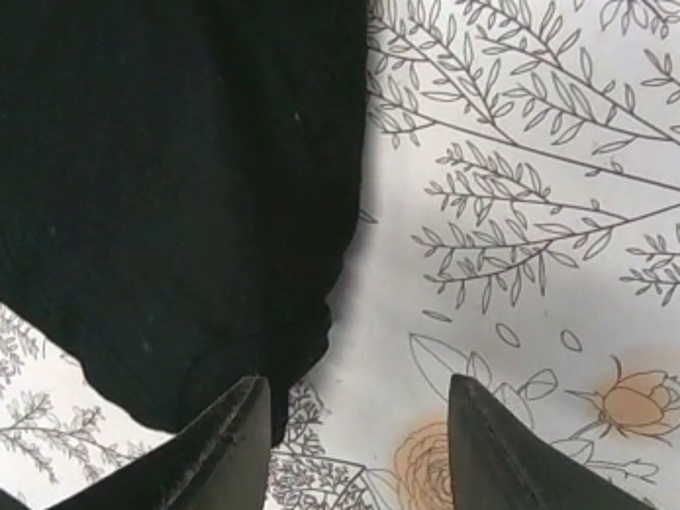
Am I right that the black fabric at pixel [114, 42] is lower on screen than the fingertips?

no

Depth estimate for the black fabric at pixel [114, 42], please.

20.5 centimeters

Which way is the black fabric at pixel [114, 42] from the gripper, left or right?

left

